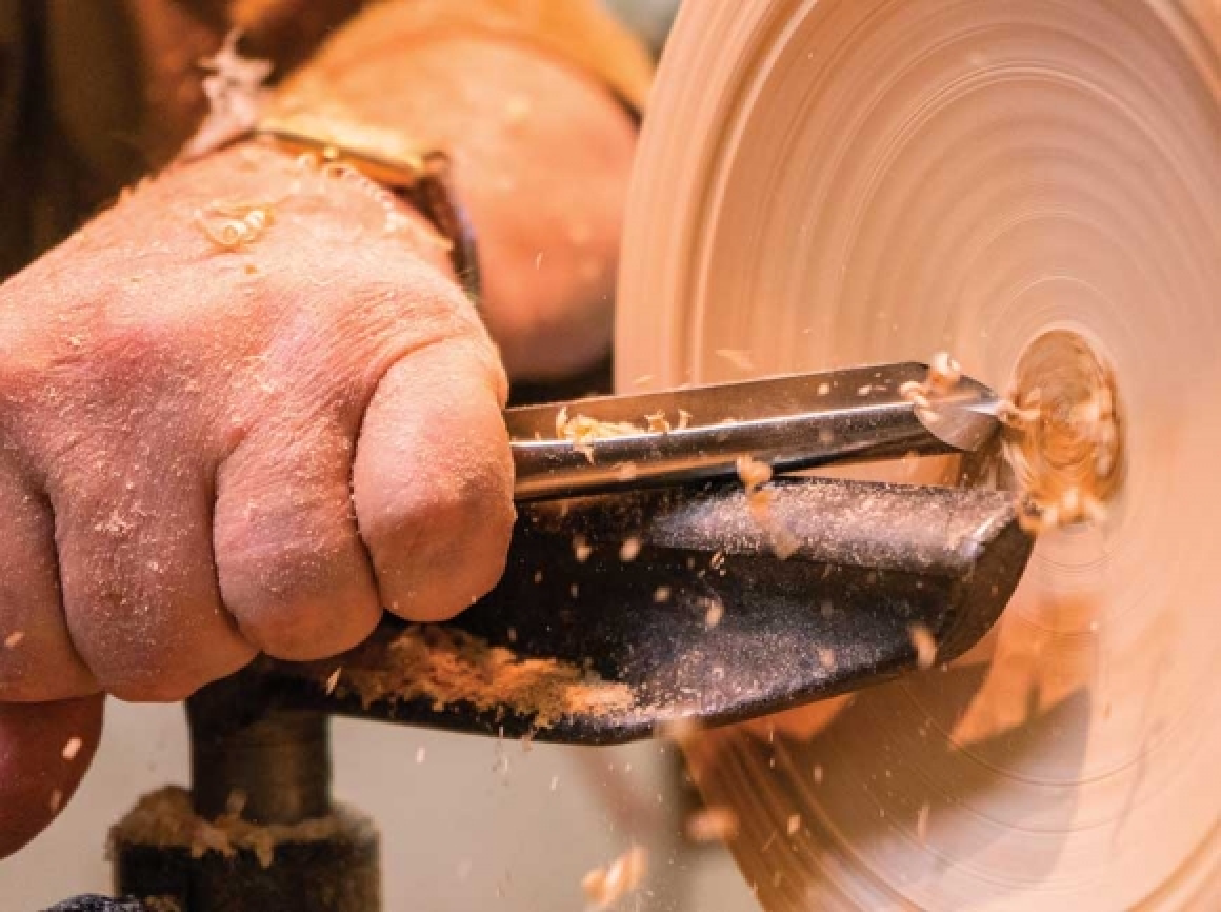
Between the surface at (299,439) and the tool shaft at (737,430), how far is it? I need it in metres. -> 0.085 metres.
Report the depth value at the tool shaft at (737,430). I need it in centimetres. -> 40.7 centimetres.
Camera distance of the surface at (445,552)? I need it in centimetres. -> 39.2 centimetres.
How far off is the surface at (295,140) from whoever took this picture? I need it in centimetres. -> 51.0 centimetres.
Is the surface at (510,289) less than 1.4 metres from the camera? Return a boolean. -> True
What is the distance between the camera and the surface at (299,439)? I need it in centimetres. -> 39.4 centimetres.
